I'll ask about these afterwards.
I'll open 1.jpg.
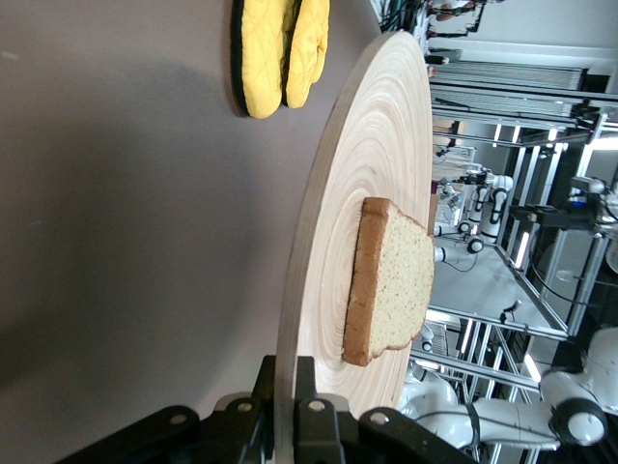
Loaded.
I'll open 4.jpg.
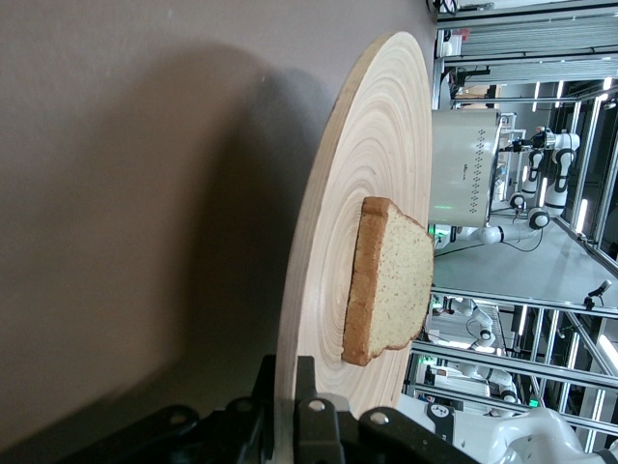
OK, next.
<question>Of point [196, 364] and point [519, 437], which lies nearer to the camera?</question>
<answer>point [196, 364]</answer>
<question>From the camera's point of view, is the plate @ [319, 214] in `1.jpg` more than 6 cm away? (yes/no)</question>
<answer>yes</answer>
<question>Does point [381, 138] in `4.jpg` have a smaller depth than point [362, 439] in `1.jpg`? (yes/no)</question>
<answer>no</answer>
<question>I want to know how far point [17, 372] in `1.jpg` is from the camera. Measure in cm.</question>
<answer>~19 cm</answer>
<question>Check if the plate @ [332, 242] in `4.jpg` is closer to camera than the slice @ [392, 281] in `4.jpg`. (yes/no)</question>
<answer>yes</answer>
